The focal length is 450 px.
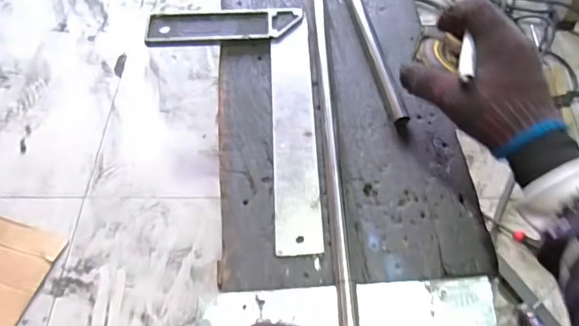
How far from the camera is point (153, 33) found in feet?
1.758

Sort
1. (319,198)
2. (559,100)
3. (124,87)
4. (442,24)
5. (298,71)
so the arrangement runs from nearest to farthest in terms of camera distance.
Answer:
(442,24) < (319,198) < (298,71) < (559,100) < (124,87)

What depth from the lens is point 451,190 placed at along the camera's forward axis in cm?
44.2

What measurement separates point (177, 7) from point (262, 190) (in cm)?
80.2

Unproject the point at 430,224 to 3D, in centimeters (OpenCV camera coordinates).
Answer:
(13.5, 5.8, 42.9)

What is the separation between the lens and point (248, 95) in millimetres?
504

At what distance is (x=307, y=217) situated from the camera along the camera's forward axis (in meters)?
0.433

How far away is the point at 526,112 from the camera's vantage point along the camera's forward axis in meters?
0.340

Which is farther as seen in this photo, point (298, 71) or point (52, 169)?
point (52, 169)

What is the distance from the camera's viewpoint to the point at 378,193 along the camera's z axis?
44.5cm

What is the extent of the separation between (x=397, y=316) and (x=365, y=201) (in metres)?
0.108

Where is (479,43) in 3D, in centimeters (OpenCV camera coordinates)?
(16.0, -10.0, 36.0)

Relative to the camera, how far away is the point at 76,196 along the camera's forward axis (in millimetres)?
887

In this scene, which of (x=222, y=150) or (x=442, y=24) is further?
(x=222, y=150)

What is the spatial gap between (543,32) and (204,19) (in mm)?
876

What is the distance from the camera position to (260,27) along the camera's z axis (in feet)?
1.749

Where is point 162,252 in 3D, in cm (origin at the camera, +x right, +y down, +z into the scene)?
(-21.9, 15.6, 83.9)

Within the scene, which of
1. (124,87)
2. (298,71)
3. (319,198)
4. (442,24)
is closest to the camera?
(442,24)

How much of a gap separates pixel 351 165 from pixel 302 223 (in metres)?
0.080

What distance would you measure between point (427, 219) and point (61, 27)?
3.255ft

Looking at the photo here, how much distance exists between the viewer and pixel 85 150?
926 millimetres

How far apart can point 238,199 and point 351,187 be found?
11.1 centimetres

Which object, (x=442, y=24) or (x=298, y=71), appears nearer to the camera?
(x=442, y=24)
